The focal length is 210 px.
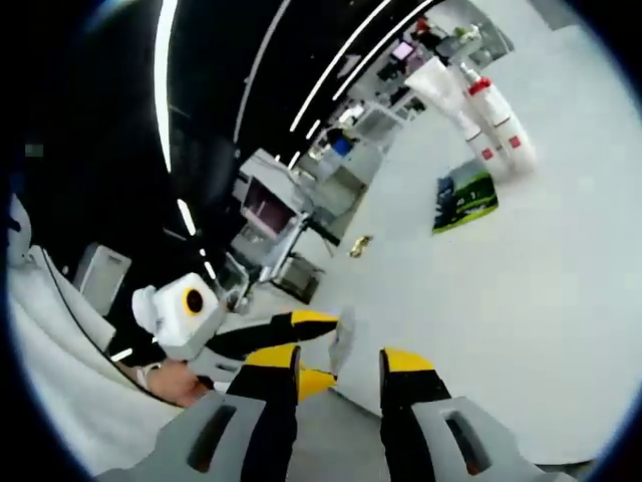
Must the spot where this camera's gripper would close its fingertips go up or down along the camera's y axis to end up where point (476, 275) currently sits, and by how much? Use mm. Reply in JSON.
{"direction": "up", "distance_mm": 29}

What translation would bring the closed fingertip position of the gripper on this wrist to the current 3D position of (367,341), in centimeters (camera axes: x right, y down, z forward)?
(3.7, 7.5, 15.5)

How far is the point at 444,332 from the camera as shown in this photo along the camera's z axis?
0.187 m

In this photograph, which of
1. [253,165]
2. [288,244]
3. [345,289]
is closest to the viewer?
[345,289]

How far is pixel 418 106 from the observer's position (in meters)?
1.808

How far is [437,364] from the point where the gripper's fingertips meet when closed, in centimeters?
11.4

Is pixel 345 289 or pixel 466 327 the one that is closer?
pixel 466 327

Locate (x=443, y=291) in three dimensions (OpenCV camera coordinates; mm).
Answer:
(128, 48, 222)

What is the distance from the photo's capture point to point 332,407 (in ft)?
0.786

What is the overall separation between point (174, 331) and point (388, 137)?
6.959ft

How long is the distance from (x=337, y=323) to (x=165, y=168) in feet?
9.997

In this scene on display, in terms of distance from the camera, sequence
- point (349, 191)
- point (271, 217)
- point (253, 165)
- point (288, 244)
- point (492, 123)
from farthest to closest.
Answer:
1. point (253, 165)
2. point (349, 191)
3. point (271, 217)
4. point (288, 244)
5. point (492, 123)

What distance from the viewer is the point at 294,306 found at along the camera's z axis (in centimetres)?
180.1

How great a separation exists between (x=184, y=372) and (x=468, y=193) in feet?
1.387

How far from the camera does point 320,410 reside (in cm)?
24.4

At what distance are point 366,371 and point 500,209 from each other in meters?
0.269

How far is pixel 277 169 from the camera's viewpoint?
4243 mm

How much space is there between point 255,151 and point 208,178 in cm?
433.9

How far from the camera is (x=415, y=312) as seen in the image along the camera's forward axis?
240mm

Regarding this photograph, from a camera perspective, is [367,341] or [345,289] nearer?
[367,341]

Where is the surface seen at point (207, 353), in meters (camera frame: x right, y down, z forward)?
(-0.114, 0.093, 0.150)

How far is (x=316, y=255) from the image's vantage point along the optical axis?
195.0 centimetres

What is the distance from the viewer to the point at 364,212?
652mm

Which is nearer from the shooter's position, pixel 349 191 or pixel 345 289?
pixel 345 289

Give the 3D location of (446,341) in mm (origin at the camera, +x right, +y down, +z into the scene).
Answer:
(113, 91, 177)

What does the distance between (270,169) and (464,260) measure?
461.1 centimetres

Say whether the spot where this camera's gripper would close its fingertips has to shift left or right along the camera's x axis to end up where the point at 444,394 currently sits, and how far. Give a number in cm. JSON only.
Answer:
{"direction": "right", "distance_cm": 3.0}
